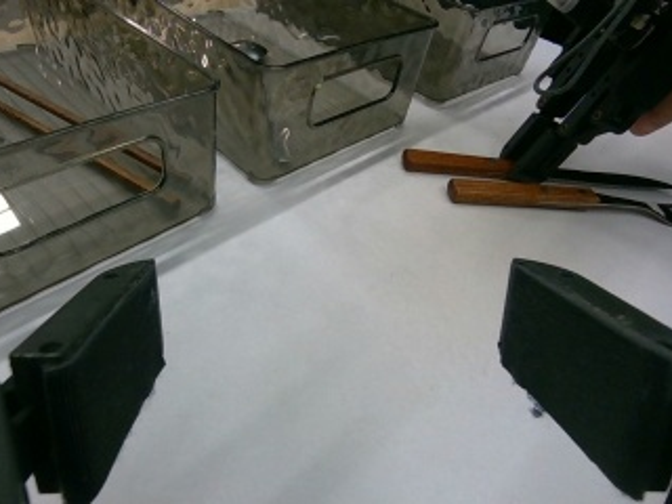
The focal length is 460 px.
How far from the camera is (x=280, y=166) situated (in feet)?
0.919

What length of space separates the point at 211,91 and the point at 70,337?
164mm

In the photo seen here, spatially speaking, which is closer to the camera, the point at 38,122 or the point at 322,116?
the point at 38,122

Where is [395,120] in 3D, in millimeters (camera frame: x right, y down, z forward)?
(44, -99, 350)

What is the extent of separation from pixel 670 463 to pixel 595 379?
14mm

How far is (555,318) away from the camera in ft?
0.273

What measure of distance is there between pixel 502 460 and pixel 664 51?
0.725 feet

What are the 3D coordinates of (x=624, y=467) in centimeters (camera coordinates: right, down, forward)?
(4.3, 3.2, 7.2)

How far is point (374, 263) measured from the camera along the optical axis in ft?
0.828

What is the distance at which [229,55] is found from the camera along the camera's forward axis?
0.239 metres

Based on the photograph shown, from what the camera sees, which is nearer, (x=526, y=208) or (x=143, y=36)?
(x=143, y=36)

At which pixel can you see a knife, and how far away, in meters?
(454, 162), 0.318 meters

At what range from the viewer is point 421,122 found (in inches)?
14.67

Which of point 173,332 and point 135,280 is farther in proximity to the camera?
point 173,332

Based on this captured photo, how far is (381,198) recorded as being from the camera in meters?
0.294

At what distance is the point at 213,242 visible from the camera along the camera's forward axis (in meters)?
0.242

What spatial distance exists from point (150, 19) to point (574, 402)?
310mm

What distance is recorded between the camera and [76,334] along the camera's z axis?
66 mm
